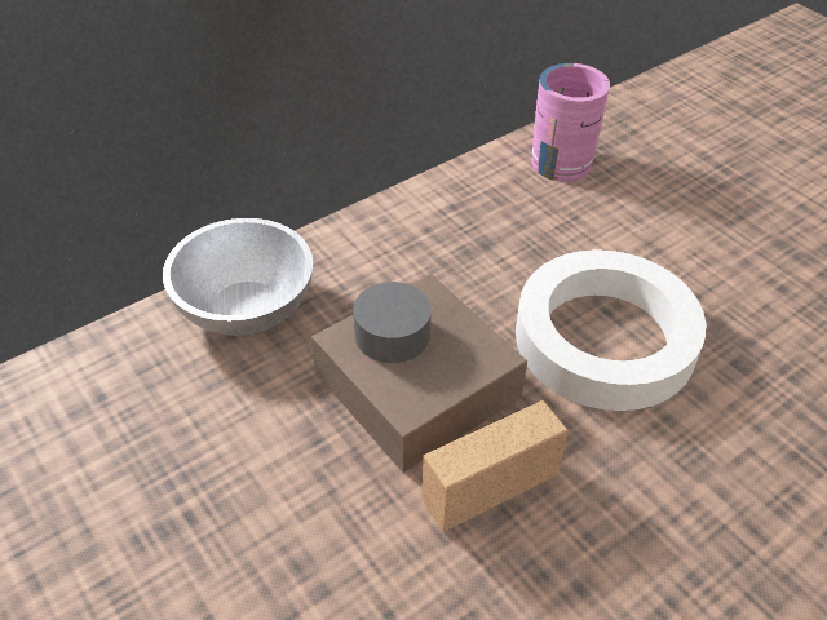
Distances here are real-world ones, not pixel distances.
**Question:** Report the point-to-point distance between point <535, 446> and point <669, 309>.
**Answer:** ~15.2 centimeters.

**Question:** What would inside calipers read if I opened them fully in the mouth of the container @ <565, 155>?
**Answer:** ~4.0 centimeters.

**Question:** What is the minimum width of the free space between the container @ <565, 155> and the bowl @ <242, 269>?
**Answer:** ~19.8 centimeters.

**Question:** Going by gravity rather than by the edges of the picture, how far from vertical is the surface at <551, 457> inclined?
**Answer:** ~0 deg.

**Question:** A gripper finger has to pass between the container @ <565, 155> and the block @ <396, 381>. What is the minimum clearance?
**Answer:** ~16.1 centimeters.

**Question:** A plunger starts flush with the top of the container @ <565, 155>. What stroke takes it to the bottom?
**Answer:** ~6.8 centimeters.

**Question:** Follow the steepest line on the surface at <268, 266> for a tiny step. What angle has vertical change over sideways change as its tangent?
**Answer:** ~47 deg.

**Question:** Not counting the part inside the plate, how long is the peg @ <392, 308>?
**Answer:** ~2.1 centimeters.

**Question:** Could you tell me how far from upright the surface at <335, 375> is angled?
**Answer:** ~0 deg.

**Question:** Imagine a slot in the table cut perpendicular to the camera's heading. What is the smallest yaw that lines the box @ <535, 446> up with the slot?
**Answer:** ~29 deg.

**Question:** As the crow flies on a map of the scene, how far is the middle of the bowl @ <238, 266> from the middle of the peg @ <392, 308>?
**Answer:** ~10.8 centimeters.

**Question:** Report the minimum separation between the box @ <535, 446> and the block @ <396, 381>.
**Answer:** ~1.9 centimeters.

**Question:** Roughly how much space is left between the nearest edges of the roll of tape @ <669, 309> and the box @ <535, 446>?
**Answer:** ~4.0 centimeters.

